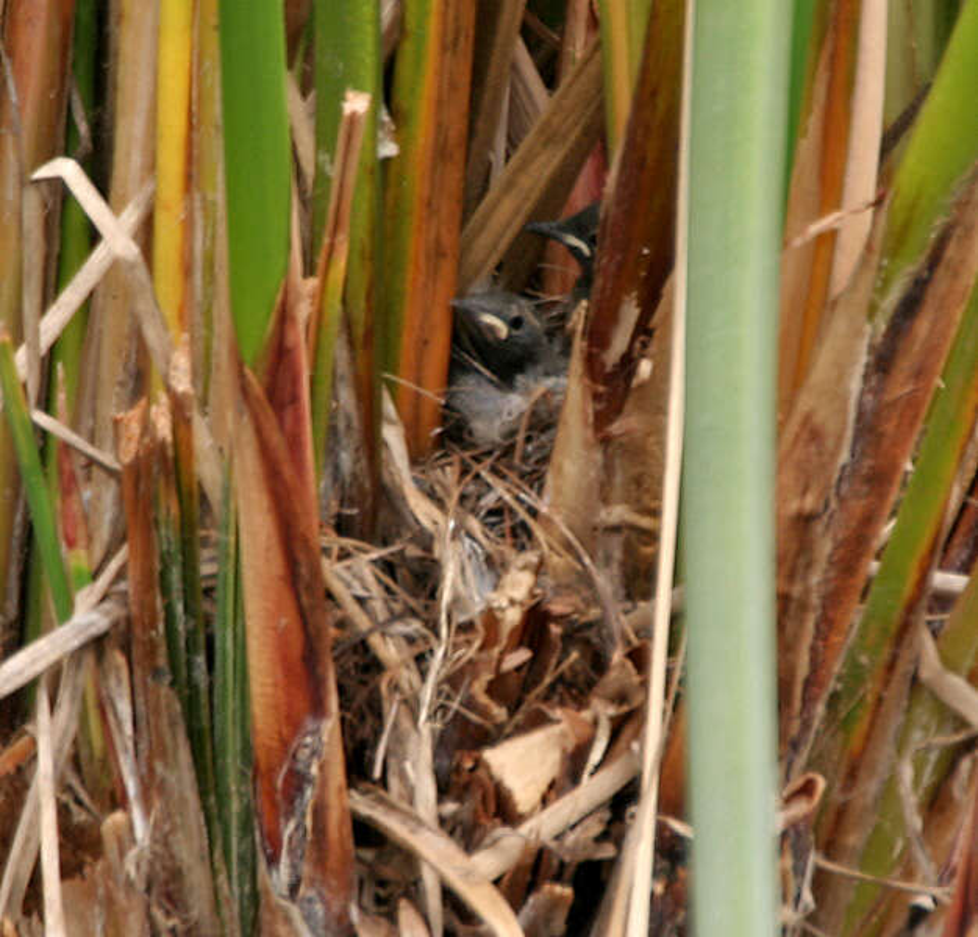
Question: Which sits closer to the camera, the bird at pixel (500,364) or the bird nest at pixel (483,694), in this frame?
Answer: The bird nest.

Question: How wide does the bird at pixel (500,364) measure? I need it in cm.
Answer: 4.4 cm.

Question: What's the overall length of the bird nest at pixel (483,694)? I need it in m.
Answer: 0.154 m.

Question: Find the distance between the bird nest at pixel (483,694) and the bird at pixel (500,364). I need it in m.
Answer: 0.243 m.

